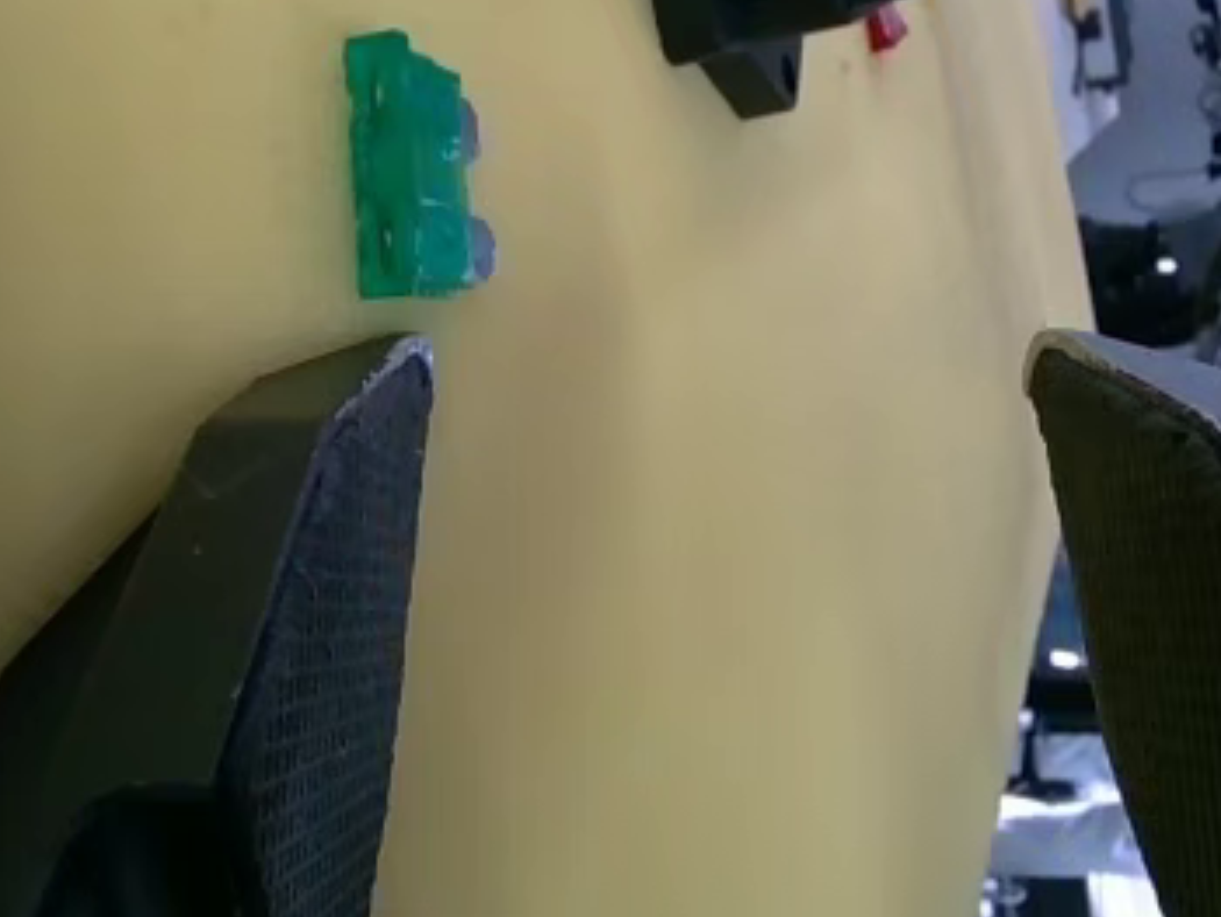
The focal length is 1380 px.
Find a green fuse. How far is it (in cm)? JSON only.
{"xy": [427, 249], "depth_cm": 10.0}
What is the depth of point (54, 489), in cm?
7.4
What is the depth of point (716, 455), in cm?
15.2
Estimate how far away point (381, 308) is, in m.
0.103
